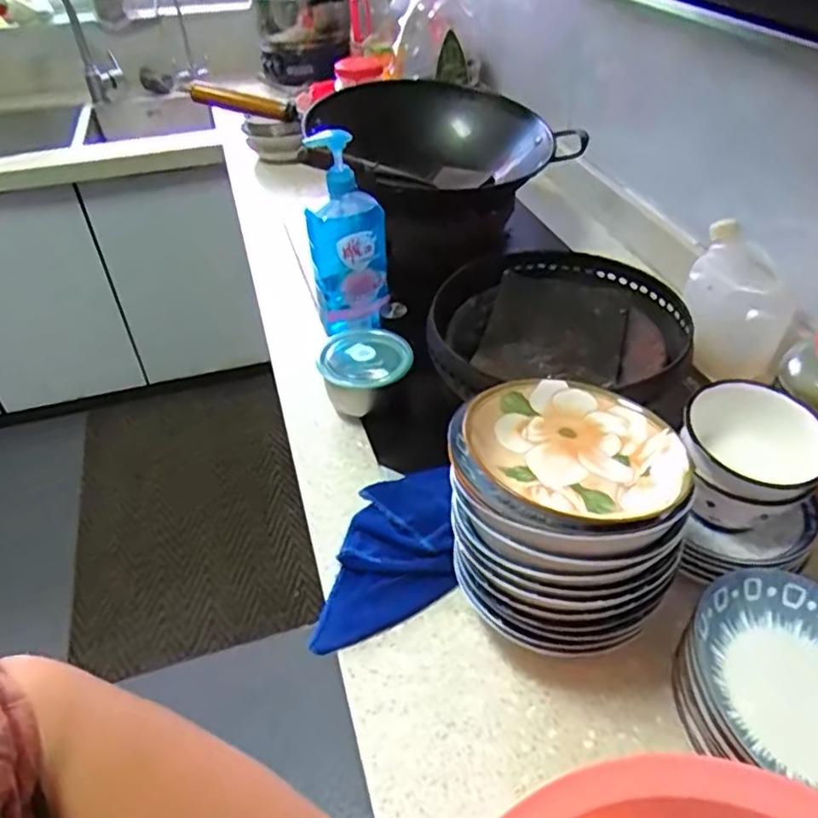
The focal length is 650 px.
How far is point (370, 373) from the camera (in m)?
0.771
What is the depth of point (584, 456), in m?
0.503
